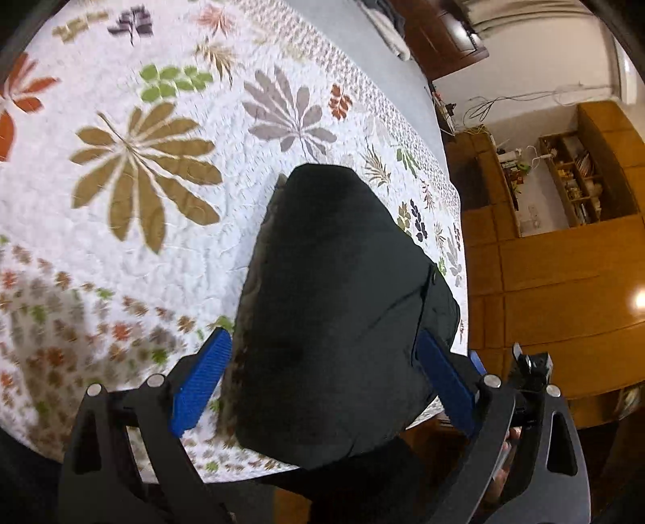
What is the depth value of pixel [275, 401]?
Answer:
14.9 centimetres.
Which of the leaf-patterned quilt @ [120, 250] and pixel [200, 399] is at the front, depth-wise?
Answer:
Pixel [200, 399].
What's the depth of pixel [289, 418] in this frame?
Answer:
14.3 centimetres.
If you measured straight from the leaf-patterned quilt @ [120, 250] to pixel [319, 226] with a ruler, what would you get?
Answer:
15.1 centimetres.
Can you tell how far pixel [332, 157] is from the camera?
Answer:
33.4 centimetres.
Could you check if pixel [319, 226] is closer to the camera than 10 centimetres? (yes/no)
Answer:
No.
